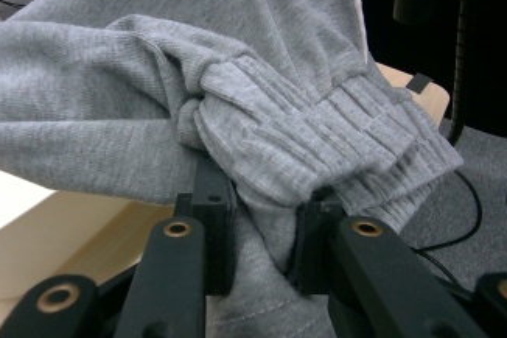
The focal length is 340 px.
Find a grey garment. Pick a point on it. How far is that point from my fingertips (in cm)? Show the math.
Where the fingertips would meet: at (254, 170), depth ~ 11.2 cm
Grey garment: at (87, 106), depth ~ 11.2 cm
Ahead = object depth - fingertip depth = 11.2 - 11.2 = 0.0 cm
Right of the fingertips ~ -5.6 cm
Down from the fingertips ~ -2.1 cm
Straight-line distance = sqrt(ahead**2 + right**2 + down**2) = sqrt(0.0**2 + (-5.6)**2 + (-2.1)**2) = 6.0 cm
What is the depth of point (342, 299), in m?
0.072
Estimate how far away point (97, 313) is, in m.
0.058
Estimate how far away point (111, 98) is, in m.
0.115
